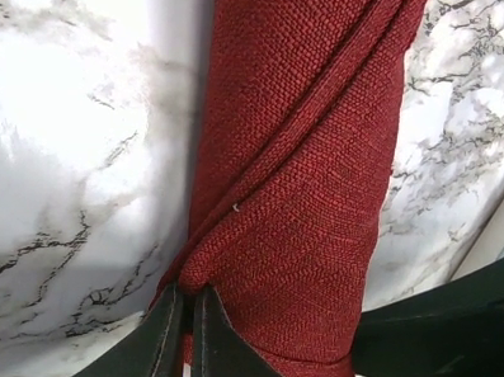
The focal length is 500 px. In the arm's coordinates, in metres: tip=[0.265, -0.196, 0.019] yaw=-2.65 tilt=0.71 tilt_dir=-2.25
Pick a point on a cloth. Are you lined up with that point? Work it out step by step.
Cloth: pixel (320, 1)
Going straight down, the gripper lands at: (176, 284)
Offset right in the image ≈ 0.025 m
Offset up in the image ≈ 0.081 m
Image right, in the arm's axes = (cos(yaw), sin(yaw)) = (cos(-2.65), sin(-2.65)) = (-0.882, -0.472)
Image up, in the arm's axes = (-sin(yaw), cos(yaw)) = (0.472, -0.882)
Move = offset right × image right + offset up × image up = 0.025 × (-0.882, -0.472) + 0.081 × (0.472, -0.882) = (0.016, -0.083) m
Target = tip + move = (0.265, -0.196) + (0.016, -0.083) = (0.281, -0.279) m
Length of the move = √(0.016² + (-0.083)²) = 0.085 m
Lined up (within 0.02 m)? 0.085 ≥ 0.02, so no
